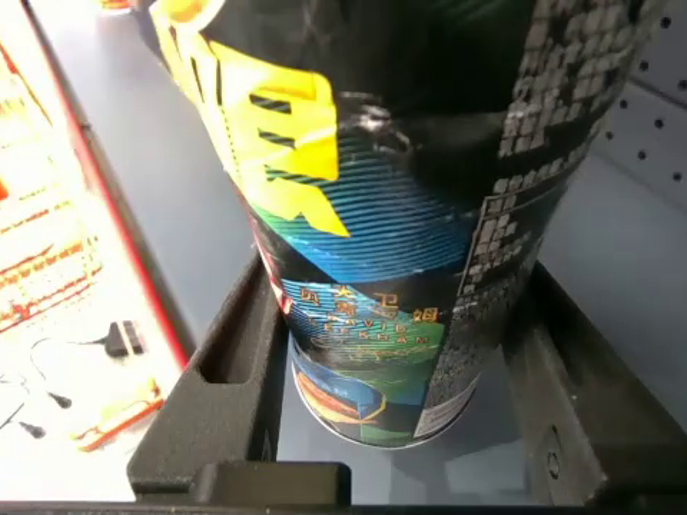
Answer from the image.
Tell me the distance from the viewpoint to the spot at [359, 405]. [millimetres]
116
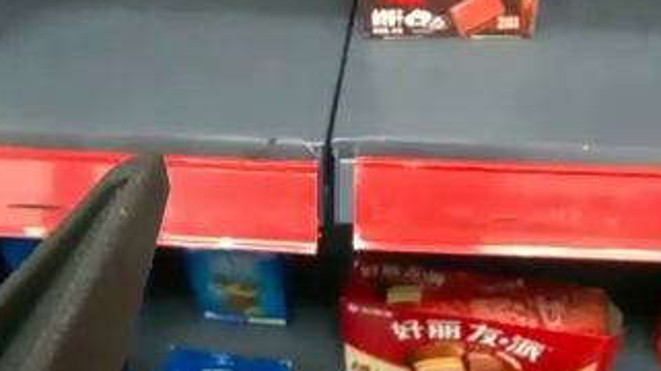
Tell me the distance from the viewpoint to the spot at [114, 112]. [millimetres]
319
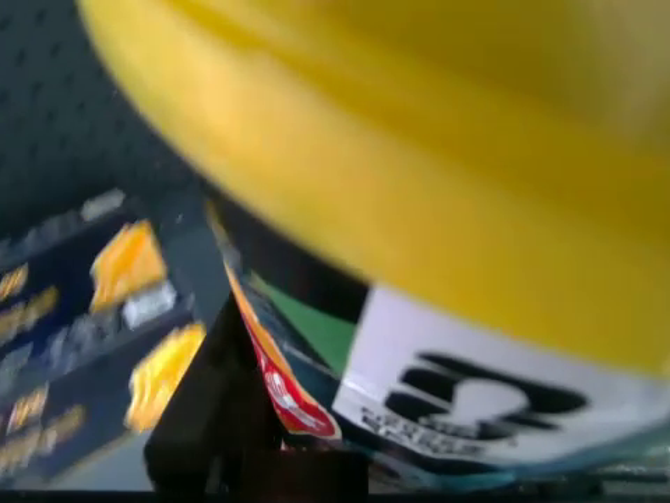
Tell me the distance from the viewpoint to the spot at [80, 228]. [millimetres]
355
